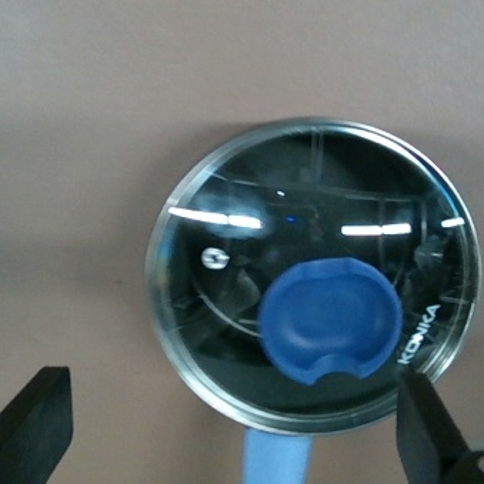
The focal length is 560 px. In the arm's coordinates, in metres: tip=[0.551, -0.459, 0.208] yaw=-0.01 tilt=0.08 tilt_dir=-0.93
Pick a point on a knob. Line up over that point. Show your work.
Knob: at (333, 321)
Spot straight below the gripper: (238, 270)
Gap right in the image ≈ 0.042 m
Gap up in the image ≈ -0.006 m
Image right, in the arm's axes = (cos(yaw), sin(yaw)) = (cos(-0.01), sin(-0.01)) = (1.000, -0.010)
Image up, in the arm's axes = (-sin(yaw), cos(yaw)) = (0.010, 1.000)
Move = gap right * image right + gap up * image up = 0.042 * (1.000, -0.010) + (-0.006) * (0.010, 1.000) = (0.042, -0.006) m
Goal = tip + move = (0.551, -0.459) + (0.042, -0.006) = (0.593, -0.465) m
Length of the move = sqrt(0.042^2 + (-0.006)^2) = 0.042 m
Lined up before the move (within 0.02 m)? 0.042 >= 0.02, so no
